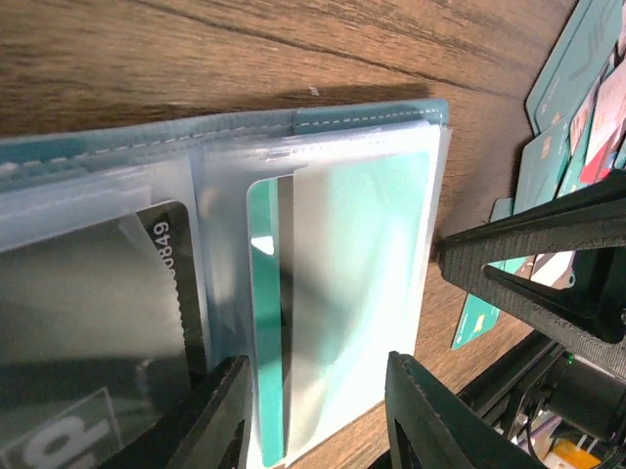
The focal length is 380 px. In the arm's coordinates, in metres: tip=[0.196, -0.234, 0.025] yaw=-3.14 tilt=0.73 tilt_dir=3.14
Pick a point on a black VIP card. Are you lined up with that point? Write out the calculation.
Black VIP card: at (166, 220)
Spot straight below the gripper: (297, 358)
Gap right in the image ≈ -0.027 m
Gap up in the image ≈ 0.047 m
Image right, in the arm's axes = (cos(yaw), sin(yaw)) = (cos(-3.14), sin(-3.14)) = (-1.000, -0.002)
Image up, in the arm's axes = (-sin(yaw), cos(yaw)) = (0.002, -1.000)
Move = gap right × image right + gap up × image up = -0.027 × (-1.000, -0.002) + 0.047 × (0.002, -1.000) = (0.027, -0.047) m
New position = tip + move = (0.196, -0.234) + (0.027, -0.047) = (0.223, -0.281) m
Length of the move = √(0.027² + (-0.047)²) = 0.054 m
Lined up (within 0.02 m)? 0.054 ≥ 0.02, so no
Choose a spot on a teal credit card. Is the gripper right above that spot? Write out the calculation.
Teal credit card: at (479, 317)
Spot straight below the gripper: (297, 358)
Gap right in the image ≈ 0.140 m
Gap up in the image ≈ -0.062 m, ignoring height (the point only appears above the landing spot because of the viewpoint)
Image right, in the arm's axes = (cos(yaw), sin(yaw)) = (cos(-3.14), sin(-3.14)) = (-1.000, -0.002)
Image up, in the arm's axes = (-sin(yaw), cos(yaw)) = (0.002, -1.000)
Move = gap right × image right + gap up × image up = 0.140 × (-1.000, -0.002) + (-0.062) × (0.002, -1.000) = (-0.140, 0.062) m
New position = tip + move = (0.196, -0.234) + (-0.140, 0.062) = (0.056, -0.172) m
Length of the move = √((-0.140)² + 0.062²) = 0.153 m
Lined up (within 0.02 m)? 0.153 ≥ 0.02, so no
